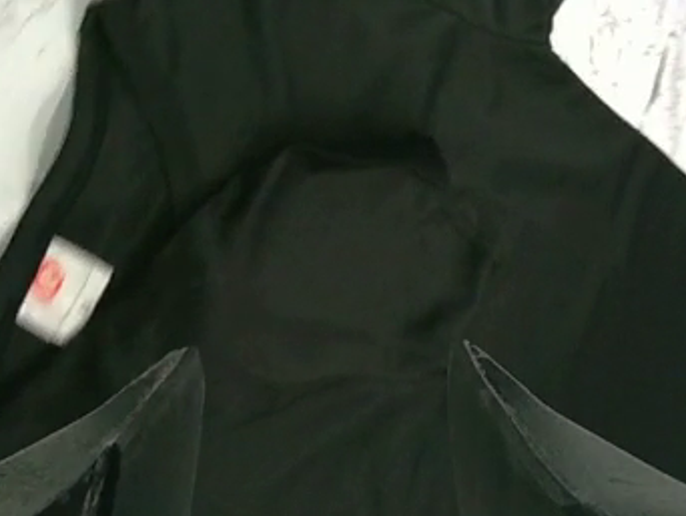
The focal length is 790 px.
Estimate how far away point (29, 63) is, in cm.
27.4
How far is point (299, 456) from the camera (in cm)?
35.2
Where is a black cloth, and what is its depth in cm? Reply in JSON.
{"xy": [339, 165], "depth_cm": 34.8}
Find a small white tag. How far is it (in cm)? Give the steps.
Position in the image: (71, 280)
Edges: (41, 338), (84, 252)
Apparent span = sqrt((84 - 41)^2 + (338 - 252)^2) = 96 px
Physical span ≈ 3.4 cm
Distance from the camera = focal length * physical span / apparent span = 790 * 3.4 / 96 = 28.0 cm
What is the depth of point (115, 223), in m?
0.29
